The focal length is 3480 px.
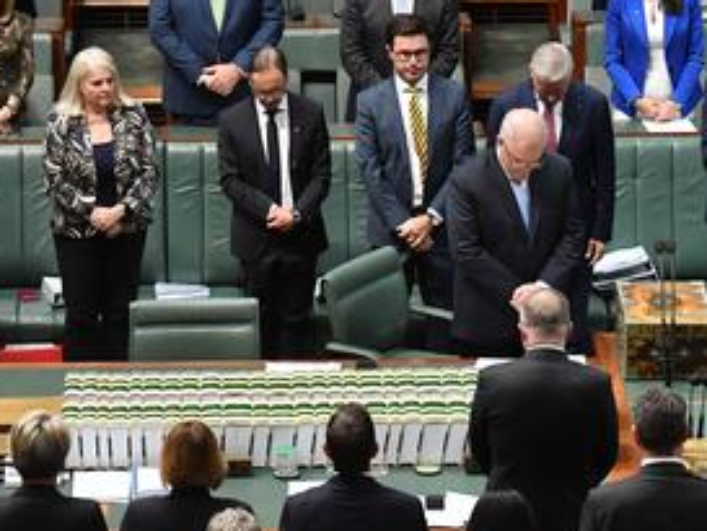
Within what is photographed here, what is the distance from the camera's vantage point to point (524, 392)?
411 inches

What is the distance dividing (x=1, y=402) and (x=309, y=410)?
3.79ft

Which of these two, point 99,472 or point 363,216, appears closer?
point 99,472

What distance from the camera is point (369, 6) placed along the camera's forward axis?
564 inches

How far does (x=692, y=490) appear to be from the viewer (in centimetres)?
978

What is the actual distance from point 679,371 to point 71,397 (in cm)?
211

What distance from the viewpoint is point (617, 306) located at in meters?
12.3

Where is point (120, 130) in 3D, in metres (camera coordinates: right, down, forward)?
(-0.86, -0.50, 12.84)

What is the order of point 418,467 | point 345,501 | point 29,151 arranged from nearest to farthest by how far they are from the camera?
1. point 345,501
2. point 418,467
3. point 29,151

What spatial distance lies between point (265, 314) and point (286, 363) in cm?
135

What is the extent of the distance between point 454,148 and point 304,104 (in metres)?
0.61

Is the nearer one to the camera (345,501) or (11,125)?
(345,501)

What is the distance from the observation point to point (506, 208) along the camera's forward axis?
12455 mm

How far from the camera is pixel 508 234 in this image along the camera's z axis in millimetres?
12464

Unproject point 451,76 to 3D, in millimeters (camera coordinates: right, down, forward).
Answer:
(418, -805, 14855)

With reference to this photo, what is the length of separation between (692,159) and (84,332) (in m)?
2.71

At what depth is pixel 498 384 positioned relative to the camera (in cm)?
1047

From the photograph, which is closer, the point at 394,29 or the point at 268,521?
the point at 268,521

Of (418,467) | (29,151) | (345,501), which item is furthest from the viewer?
(29,151)

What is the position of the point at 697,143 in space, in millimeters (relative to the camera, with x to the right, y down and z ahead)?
(1401, -496, 14272)

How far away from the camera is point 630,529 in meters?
9.79

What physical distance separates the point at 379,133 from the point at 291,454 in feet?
7.53

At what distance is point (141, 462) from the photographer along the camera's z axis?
11.3m
